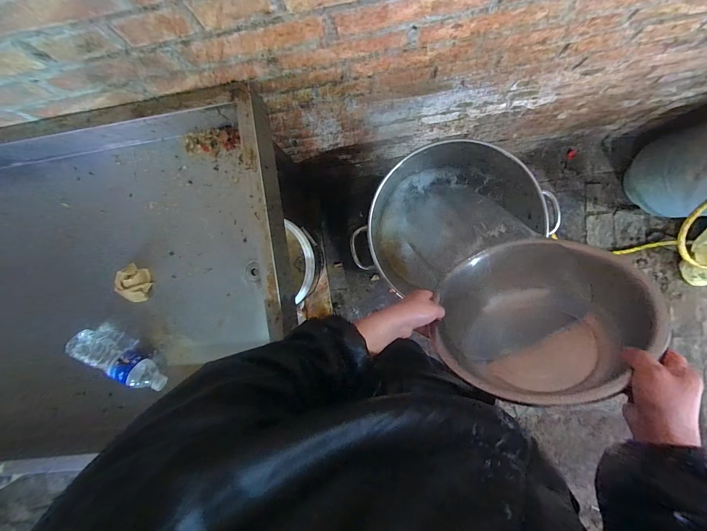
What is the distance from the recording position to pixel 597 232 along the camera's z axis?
141.2cm

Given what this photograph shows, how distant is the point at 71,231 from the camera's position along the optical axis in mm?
830

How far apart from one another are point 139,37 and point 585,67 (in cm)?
88.3

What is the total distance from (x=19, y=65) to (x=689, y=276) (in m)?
2.06

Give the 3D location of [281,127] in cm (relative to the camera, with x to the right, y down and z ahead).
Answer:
(-18.7, -35.7, 84.5)

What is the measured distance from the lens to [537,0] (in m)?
0.50

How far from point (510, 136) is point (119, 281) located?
1254 millimetres

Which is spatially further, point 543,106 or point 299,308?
point 299,308

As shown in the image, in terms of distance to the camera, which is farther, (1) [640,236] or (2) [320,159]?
(1) [640,236]

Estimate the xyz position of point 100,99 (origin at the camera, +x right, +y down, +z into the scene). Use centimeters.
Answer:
(-47.9, -31.4, 61.9)

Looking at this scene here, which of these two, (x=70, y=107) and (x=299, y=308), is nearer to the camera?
(x=70, y=107)

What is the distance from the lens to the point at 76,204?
31.56 inches

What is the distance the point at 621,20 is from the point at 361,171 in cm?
88.8

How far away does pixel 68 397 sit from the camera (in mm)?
775

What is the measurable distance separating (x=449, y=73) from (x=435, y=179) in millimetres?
326

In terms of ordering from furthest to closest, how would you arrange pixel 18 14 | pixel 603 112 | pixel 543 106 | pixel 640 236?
1. pixel 640 236
2. pixel 603 112
3. pixel 543 106
4. pixel 18 14

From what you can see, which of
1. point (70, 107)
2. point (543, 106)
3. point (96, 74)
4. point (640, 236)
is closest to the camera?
point (96, 74)

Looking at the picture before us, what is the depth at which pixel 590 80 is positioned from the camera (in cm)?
79.7

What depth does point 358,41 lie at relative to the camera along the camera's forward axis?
54.4cm

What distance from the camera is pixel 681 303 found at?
4.441 feet

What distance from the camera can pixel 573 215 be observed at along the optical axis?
1433mm

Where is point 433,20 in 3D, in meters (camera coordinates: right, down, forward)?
(0.128, -0.388, 0.519)

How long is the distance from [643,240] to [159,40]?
5.689 ft
